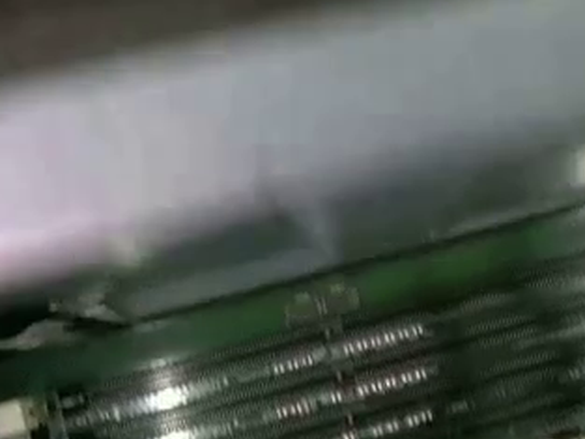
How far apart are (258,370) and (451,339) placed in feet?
0.151

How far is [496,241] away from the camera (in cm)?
17.5

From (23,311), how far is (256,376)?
2.05 inches

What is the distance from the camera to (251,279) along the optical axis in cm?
17.6

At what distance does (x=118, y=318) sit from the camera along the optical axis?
180 mm

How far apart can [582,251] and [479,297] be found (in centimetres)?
2.8

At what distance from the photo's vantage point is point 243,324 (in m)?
0.177

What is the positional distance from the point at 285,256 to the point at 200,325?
28 millimetres

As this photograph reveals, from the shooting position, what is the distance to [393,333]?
17.3 cm

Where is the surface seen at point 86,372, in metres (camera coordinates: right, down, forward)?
(-0.047, 0.036, 0.178)

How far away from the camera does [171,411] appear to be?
0.175 meters

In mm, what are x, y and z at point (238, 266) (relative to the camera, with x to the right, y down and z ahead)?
(-12, 11, 168)

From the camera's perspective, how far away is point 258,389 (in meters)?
0.174

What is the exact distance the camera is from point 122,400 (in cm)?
17.6

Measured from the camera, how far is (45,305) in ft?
0.511

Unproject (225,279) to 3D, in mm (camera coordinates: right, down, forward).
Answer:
(-15, 14, 174)
